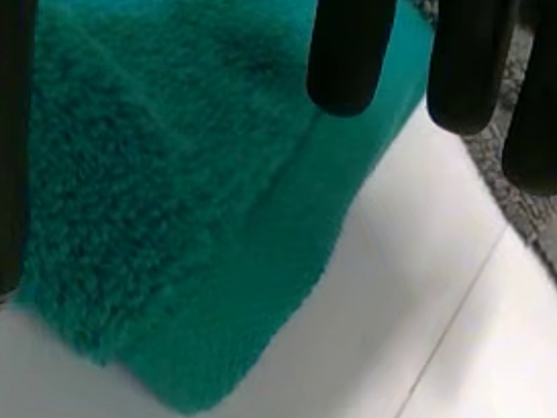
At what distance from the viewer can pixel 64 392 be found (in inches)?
5.27

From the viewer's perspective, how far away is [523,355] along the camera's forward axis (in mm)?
218

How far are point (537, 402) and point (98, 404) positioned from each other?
0.413ft

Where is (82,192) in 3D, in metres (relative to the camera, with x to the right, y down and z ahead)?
(-0.036, -0.003, 0.153)

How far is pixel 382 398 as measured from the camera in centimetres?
17.7

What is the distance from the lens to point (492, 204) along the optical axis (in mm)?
253

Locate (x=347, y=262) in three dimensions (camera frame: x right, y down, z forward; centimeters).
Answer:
(1.7, 1.3, 19.5)

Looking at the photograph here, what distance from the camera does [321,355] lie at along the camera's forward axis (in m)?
0.173

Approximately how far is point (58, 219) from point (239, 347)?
0.041m

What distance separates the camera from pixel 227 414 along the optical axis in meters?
0.150

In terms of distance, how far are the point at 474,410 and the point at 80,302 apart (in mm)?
102

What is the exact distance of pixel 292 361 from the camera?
0.167 meters

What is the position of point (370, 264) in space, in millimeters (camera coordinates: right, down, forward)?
(23, 14, 200)

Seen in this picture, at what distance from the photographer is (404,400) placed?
18.1cm

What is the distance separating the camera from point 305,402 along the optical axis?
6.41 inches
